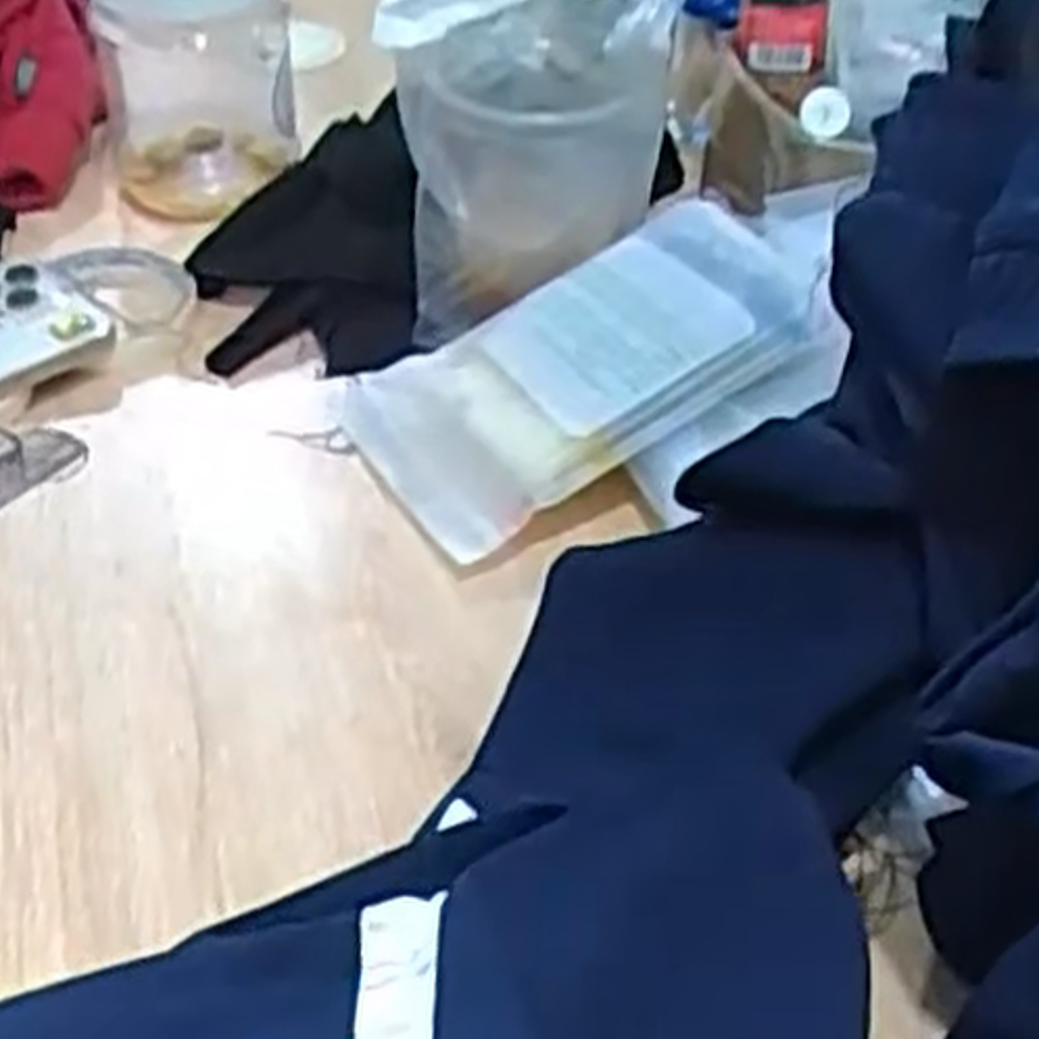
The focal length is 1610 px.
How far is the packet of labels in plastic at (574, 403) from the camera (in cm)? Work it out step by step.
Edges: (385, 490), (766, 238)
Physical size ~ 17.4 cm
Apparent size = sqrt((766 - 385)**2 + (490 - 238)**2) = 457 px
Depth = focal length * physical size / apparent size = 1610 * 17.4 / 457 = 61.3 cm
